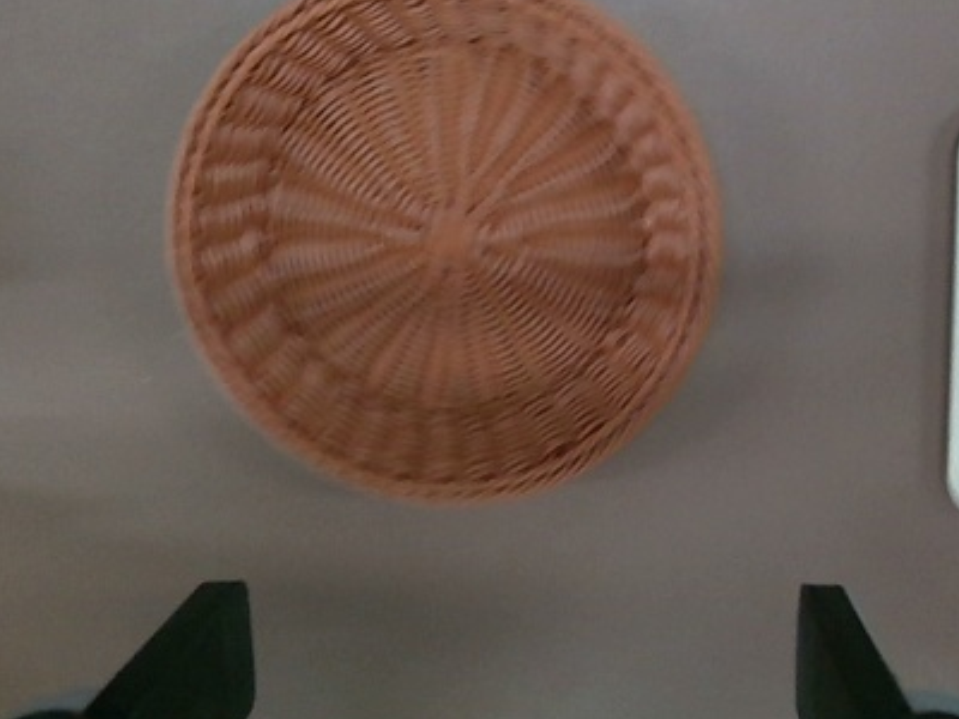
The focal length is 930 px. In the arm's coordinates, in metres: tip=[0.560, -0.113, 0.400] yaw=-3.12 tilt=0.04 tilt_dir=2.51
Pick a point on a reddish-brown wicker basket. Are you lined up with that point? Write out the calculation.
Reddish-brown wicker basket: pixel (444, 226)
Spot straight below the gripper: (556, 265)
Gap right in the picture ≈ -0.063 m
Gap up in the picture ≈ 0.024 m
Picture right, in the arm's axes = (cos(yaw), sin(yaw)) = (cos(-3.12), sin(-3.12)) = (-1.000, -0.022)
Picture up, in the arm's axes = (-sin(yaw), cos(yaw)) = (0.022, -1.000)
Move = gap right · picture right + gap up · picture up = -0.063 · (-1.000, -0.022) + 0.024 · (0.022, -1.000) = (0.064, -0.023) m
Target = tip + move = (0.560, -0.113) + (0.064, -0.023) = (0.624, -0.136) m
Distance to move = √(0.064² + (-0.023)²) = 0.068 m
Lined up (within 0.02 m)? 0.068 ≥ 0.02, so no
